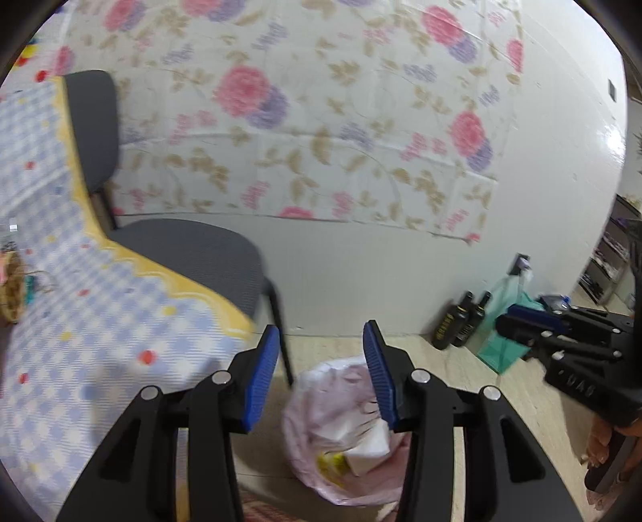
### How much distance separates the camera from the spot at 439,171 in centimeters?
49.1

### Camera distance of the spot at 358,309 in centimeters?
72.8

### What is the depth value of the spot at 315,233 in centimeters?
56.9

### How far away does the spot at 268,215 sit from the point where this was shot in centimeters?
53.4

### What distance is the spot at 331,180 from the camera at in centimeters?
49.7

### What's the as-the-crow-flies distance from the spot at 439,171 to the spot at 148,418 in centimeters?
61.3

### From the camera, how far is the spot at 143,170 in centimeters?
43.0

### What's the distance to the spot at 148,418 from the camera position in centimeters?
5.1

